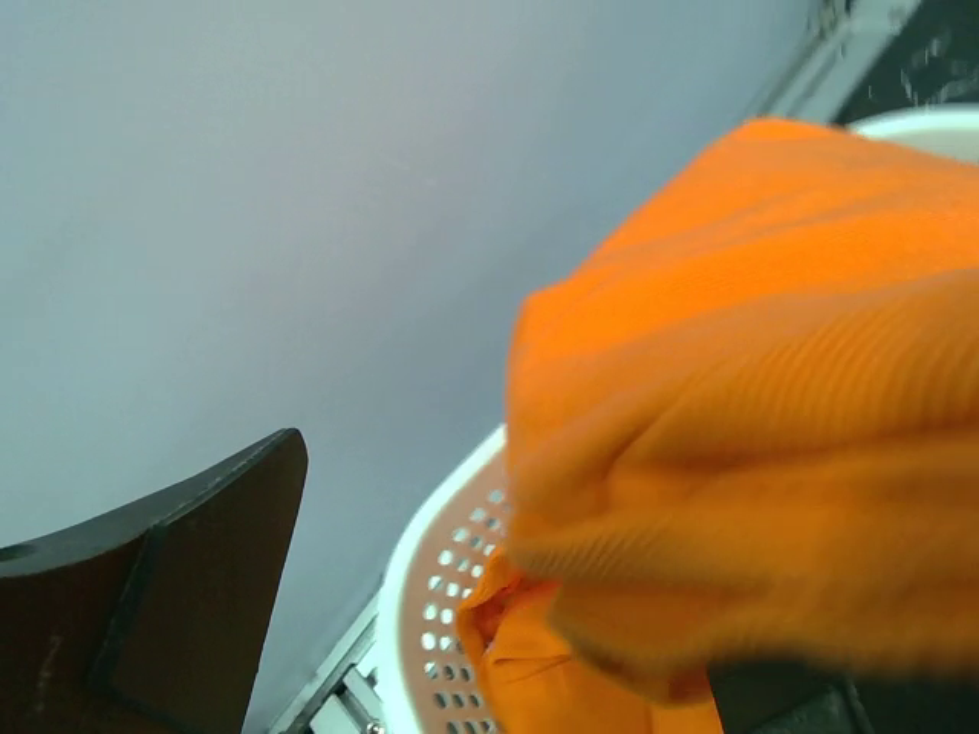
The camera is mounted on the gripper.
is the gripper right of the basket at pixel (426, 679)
yes
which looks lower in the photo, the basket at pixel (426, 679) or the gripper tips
the basket at pixel (426, 679)
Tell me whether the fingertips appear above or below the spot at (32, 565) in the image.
above
